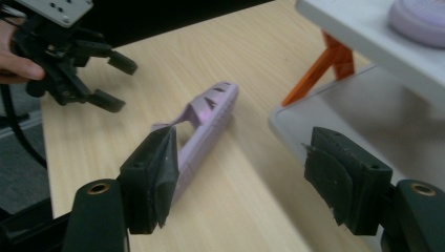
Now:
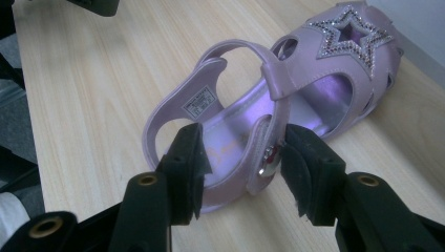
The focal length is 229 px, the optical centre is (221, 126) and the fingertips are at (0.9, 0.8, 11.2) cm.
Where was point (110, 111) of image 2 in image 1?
[109, 173]
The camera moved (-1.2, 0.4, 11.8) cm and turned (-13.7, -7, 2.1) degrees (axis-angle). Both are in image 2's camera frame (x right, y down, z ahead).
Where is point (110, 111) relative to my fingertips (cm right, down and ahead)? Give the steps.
Match in image 1: (109, 173)
Lens distortion: small
With the camera's turn undone = (109, 173) rotated by (13.7, 7, -2.1) degrees = (145, 120)
Disparity in x = 145 − 110 = 35 px
Pixels from centre = 145 − 221 = -76 px
Depth = (focal length × move right − pixels from centre × move ahead) / disparity = (229 × (-1.2) − (-76) × 11.8) / 35 = (-274.8 − (-896.8)) / 35 = 622 / 35 = 17.8 cm
Right of the camera = (x − centre x) × depth / focal length = (110 − 221) × 17.8 / 229 = -8.6 cm
Down from the camera = (y − centre y) × depth / focal length = (111 − 126) × 17.8 / 229 = -1.2 cm
Offset = (right, down, depth) − fingertips = (-8.6, -1.2, 17.8) − (0.9, 0.8, 11.2) = (-9.5, -2.0, 6.6) cm
Would the fingertips close on that exact spot? no
